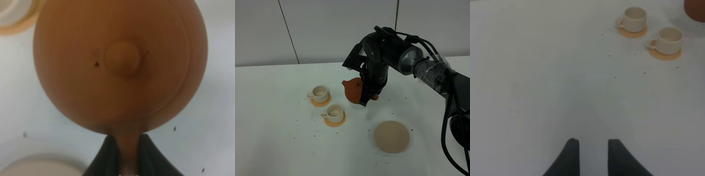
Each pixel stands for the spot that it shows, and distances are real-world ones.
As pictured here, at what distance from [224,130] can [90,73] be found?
0.17 meters

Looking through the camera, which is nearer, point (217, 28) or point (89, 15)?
point (89, 15)

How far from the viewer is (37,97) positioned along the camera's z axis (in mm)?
193

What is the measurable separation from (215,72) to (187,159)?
0.09 m

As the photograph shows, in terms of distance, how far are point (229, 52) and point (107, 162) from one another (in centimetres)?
18.2

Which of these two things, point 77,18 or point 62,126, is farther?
point 62,126

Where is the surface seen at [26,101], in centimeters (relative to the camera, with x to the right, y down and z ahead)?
(-7.8, 1.1, 19.2)

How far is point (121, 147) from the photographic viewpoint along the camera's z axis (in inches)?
4.16

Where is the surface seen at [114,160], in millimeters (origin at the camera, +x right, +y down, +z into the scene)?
(-1, 30, 92)

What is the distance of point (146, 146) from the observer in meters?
0.10

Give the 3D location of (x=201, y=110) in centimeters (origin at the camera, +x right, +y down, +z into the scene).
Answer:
(8.5, 2.1, 22.3)

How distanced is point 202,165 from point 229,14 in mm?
154

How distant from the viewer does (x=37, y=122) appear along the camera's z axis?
0.20 metres

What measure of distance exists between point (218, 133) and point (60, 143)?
0.16 metres

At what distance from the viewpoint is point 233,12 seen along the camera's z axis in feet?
0.68

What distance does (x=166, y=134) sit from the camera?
8.72 inches

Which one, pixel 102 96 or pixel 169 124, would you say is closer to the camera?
pixel 102 96

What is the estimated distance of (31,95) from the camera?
0.19 metres

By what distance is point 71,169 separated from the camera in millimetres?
212

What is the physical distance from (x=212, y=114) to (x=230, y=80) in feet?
0.12

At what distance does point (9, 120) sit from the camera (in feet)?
0.63
